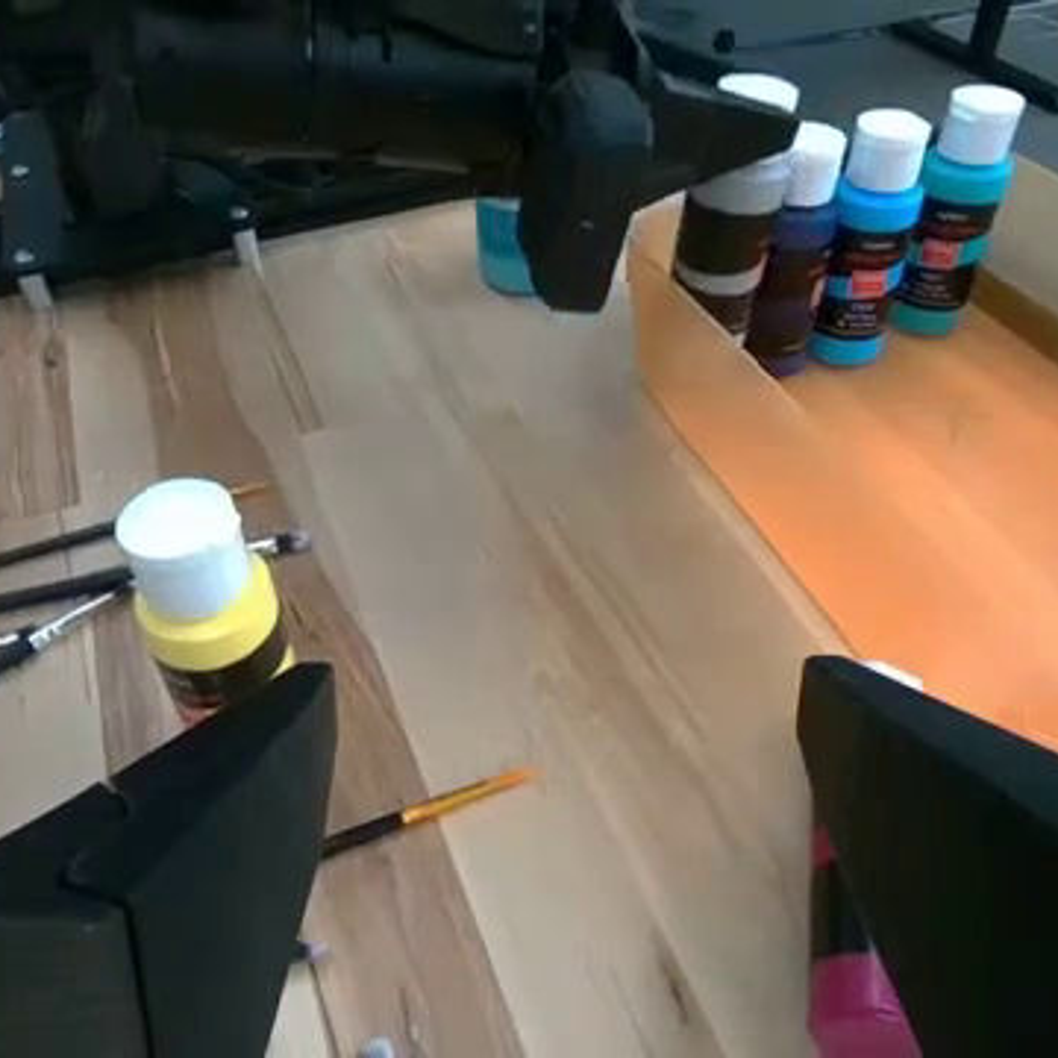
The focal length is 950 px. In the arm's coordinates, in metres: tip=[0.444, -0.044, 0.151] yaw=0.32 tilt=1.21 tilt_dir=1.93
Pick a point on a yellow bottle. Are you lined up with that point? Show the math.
Yellow bottle: pixel (204, 583)
Spot straight below the gripper: below the image
Gap right in the image ≈ -0.083 m
Gap up in the image ≈ 0.086 m
Image right, in the arm's axes = (cos(yaw), sin(yaw)) = (cos(0.32), sin(0.32)) = (0.949, 0.315)
Image up, in the arm's axes = (-sin(yaw), cos(yaw)) = (-0.315, 0.949)
Move = gap right × image right + gap up × image up = -0.083 × (0.949, 0.315) + 0.086 × (-0.315, 0.949) = (-0.106, 0.055) m
Goal = tip + move = (0.444, -0.044) + (-0.106, 0.055) = (0.338, 0.011) m
Distance to move = √((-0.106)² + 0.055²) = 0.119 m
Lined up (within 0.02 m)? 0.119 ≥ 0.02, so no
